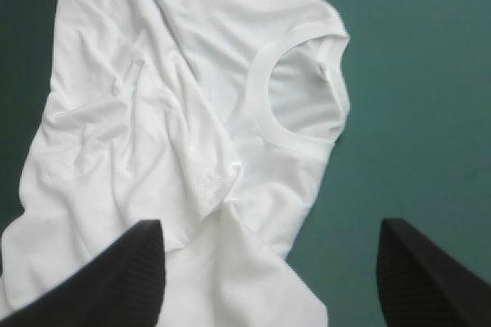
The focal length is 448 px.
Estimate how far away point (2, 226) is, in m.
0.412
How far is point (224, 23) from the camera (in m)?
0.512
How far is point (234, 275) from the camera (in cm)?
37.5
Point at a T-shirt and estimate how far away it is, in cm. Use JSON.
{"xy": [156, 118], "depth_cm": 45.8}
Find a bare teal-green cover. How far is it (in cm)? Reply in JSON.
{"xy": [455, 74], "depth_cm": 48.2}
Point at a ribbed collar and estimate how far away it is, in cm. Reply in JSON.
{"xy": [258, 91], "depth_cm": 47.4}
